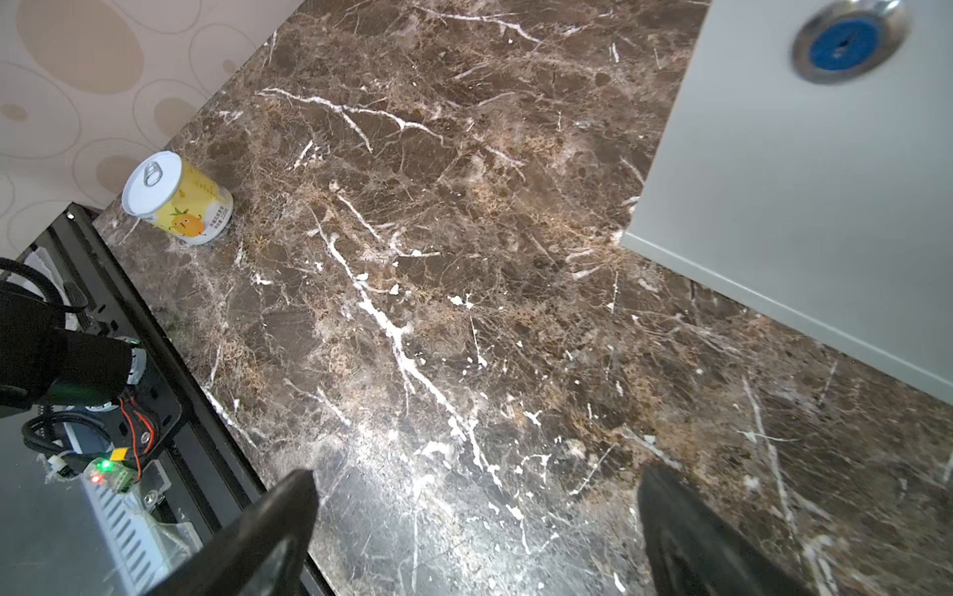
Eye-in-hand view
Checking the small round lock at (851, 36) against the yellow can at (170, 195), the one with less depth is the small round lock.
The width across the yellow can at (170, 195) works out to 7.0cm.
